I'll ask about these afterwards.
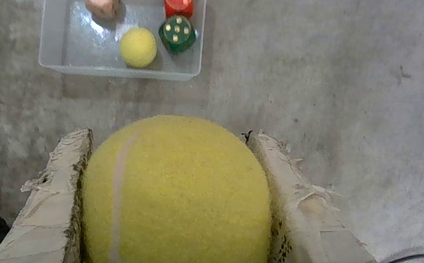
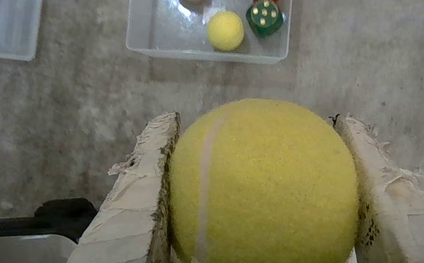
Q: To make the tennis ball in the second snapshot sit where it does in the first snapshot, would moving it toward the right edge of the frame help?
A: No.
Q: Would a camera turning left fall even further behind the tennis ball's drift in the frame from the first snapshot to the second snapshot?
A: Yes.
